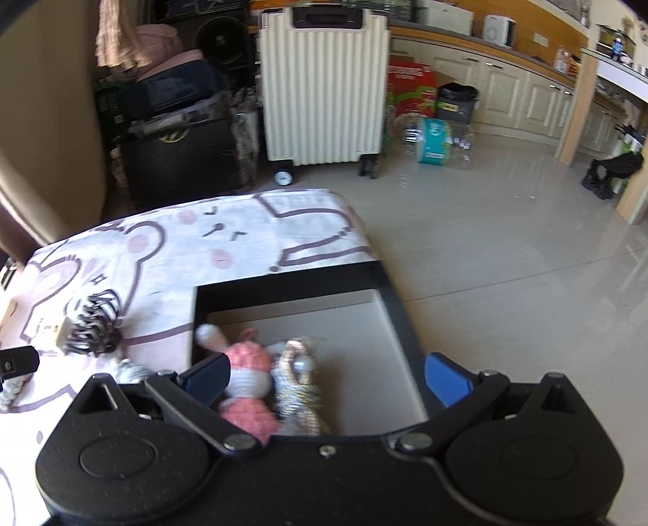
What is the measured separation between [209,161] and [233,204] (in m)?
0.345

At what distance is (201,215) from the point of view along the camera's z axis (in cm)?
47.6

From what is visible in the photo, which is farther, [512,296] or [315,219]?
[512,296]

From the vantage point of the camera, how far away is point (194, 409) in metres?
0.065

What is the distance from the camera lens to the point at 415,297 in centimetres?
59.9

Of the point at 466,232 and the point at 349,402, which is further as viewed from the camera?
the point at 466,232

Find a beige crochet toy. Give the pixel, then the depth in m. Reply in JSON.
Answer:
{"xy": [298, 376], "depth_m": 0.247}

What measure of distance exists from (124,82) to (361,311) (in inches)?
35.55

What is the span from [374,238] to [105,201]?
861 mm

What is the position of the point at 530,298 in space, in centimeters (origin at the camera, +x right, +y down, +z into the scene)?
(47.1, 4.0, 59.8)

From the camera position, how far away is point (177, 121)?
649mm

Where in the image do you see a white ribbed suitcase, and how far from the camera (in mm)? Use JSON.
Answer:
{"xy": [324, 89], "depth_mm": 697}

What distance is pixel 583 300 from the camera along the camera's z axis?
1.953 ft

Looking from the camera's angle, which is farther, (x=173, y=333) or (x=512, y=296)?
(x=512, y=296)

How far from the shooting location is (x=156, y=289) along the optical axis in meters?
0.370

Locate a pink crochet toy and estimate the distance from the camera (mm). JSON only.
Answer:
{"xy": [247, 364], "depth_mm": 247}

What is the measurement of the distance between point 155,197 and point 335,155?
0.545 metres

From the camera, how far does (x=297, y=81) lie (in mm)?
668

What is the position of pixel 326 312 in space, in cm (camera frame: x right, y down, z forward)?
(-0.5, 3.6, 35.0)

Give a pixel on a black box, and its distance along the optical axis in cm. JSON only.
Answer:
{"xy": [292, 291], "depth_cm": 32.2}

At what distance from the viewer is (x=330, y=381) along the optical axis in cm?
29.4

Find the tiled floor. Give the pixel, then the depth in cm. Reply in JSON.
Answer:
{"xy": [506, 243], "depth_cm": 72.9}
